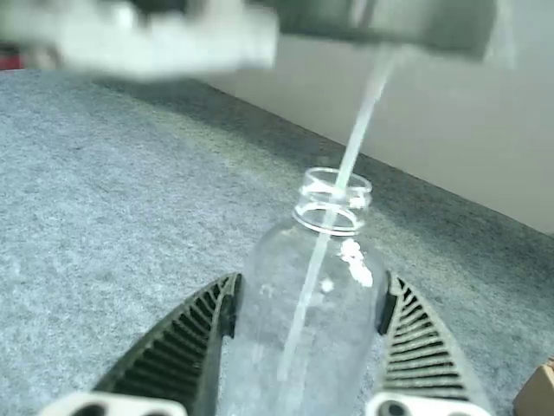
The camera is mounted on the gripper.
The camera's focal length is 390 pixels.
From the viewpoint of this shot, is the spot at pixel (75, 332) under 520 millimeters away?

yes

Distance of the spot at pixel (382, 238) from the lens?

roughly 360 millimeters

Distance of the spot at pixel (264, 163) from the lens?

roughly 445 millimeters

Measured from the camera, is the spot at pixel (397, 191) farther than the spot at pixel (138, 314)?

yes

How far away from the viewer does the spot at pixel (507, 290) sit?

roughly 327 millimeters

So how far is the spot at pixel (75, 332) from the spot at pixel (262, 162)?

roughly 266 millimeters

Guess how far the spot at pixel (262, 162) is from the lens.

roughly 446 millimeters

Between the spot at pixel (138, 314) and the spot at pixel (507, 290), what's the distance?

roughly 290 millimeters

